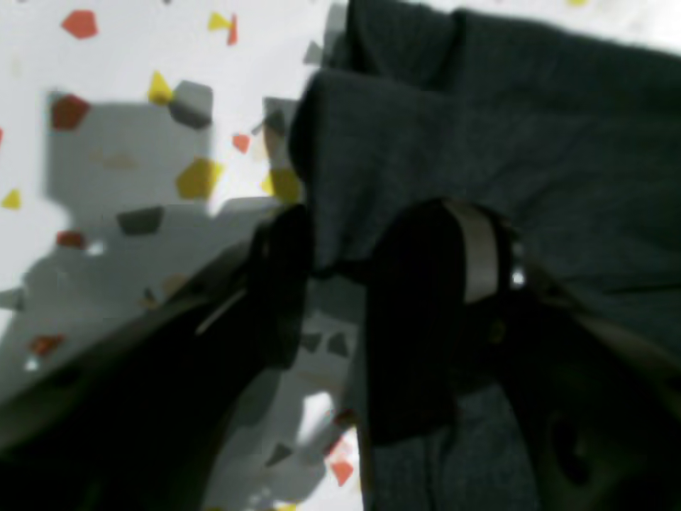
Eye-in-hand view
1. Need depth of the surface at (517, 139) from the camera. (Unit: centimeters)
About 13.0 cm.
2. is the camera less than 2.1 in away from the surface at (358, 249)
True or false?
False.
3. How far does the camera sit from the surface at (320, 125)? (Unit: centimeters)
About 11.4 cm.
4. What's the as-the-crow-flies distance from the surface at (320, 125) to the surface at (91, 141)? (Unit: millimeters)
About 65 mm.
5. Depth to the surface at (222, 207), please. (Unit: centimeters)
About 12.3 cm.
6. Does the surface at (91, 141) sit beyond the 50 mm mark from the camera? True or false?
True.
